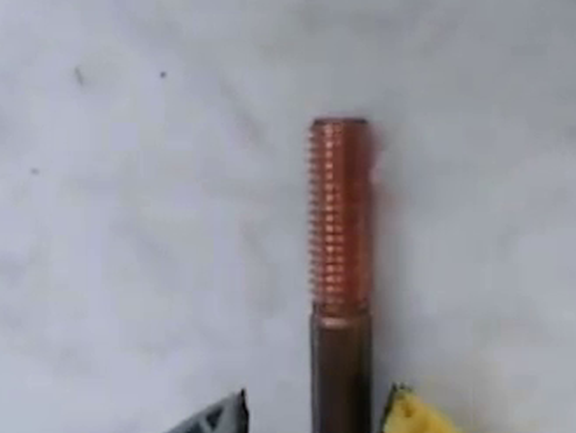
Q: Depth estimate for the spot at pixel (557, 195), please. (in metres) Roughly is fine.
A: 0.11 metres
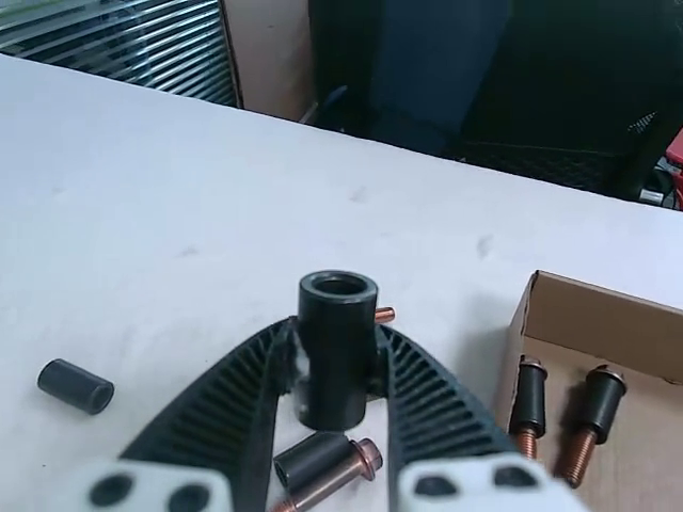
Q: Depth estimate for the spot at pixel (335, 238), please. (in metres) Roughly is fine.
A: 0.36 metres
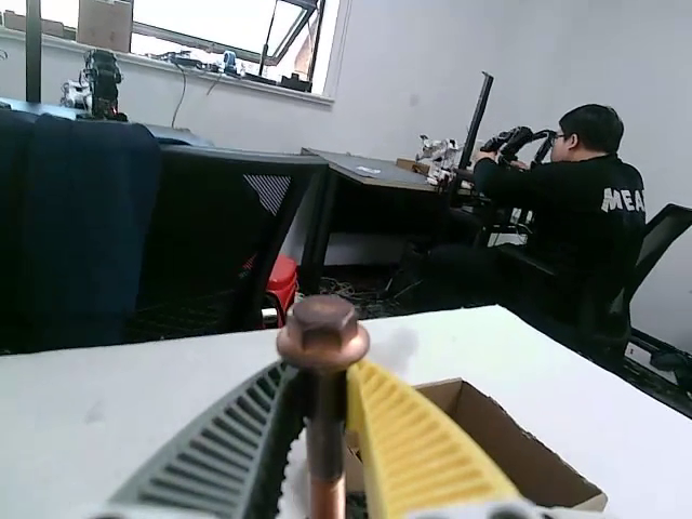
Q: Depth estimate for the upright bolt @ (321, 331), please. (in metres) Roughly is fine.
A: 0.11 metres
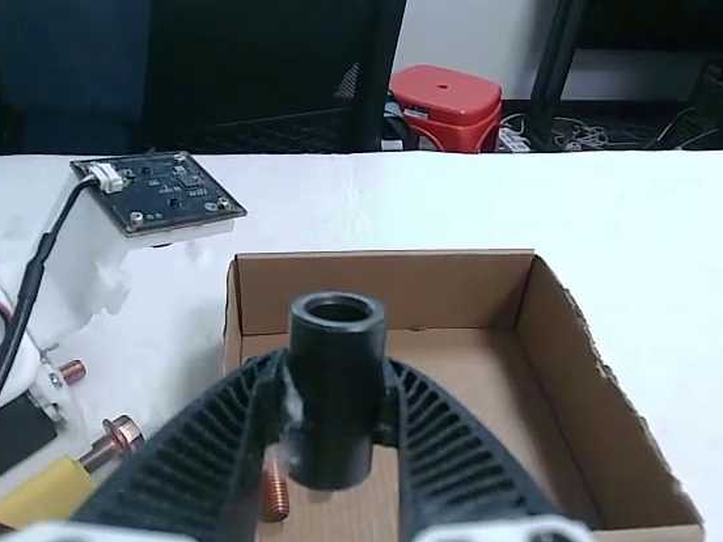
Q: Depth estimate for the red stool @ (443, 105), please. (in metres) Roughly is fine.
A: 1.23 metres
